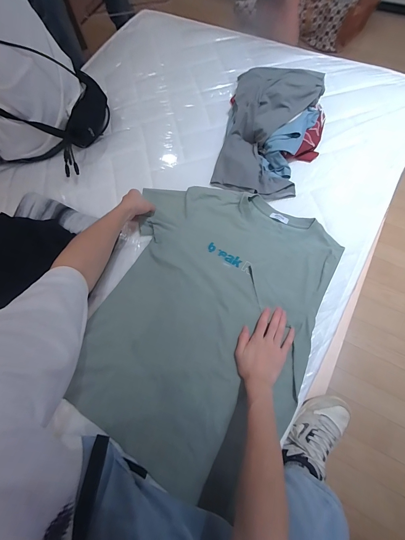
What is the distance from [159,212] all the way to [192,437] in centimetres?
50.9

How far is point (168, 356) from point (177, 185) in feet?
1.476

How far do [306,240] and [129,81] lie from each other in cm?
81.6

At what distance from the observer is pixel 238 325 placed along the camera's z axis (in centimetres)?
56.6

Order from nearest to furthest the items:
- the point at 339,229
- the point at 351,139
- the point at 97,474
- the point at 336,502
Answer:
1. the point at 97,474
2. the point at 336,502
3. the point at 339,229
4. the point at 351,139

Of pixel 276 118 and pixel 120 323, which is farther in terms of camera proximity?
pixel 276 118

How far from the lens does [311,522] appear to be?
40.1cm

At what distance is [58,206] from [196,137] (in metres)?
0.443

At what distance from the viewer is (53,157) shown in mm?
824

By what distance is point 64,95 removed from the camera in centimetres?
72.9

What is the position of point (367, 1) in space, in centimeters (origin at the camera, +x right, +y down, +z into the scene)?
(88.4, -143.7, 141.2)

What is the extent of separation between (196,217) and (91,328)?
0.360 meters

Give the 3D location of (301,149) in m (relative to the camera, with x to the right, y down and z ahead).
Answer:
(0.263, -0.322, 0.704)

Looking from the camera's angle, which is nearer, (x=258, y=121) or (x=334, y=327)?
(x=334, y=327)

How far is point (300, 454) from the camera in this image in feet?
1.851

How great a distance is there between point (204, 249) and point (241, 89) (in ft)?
1.765

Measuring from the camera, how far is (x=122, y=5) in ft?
4.310

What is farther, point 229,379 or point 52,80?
point 52,80

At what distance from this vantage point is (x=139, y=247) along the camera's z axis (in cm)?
65.4

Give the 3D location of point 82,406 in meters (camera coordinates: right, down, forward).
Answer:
(-0.240, 0.271, 0.525)

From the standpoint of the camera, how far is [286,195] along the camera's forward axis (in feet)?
2.261

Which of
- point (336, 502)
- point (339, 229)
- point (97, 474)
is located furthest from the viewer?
point (339, 229)

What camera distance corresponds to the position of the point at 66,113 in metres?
0.753
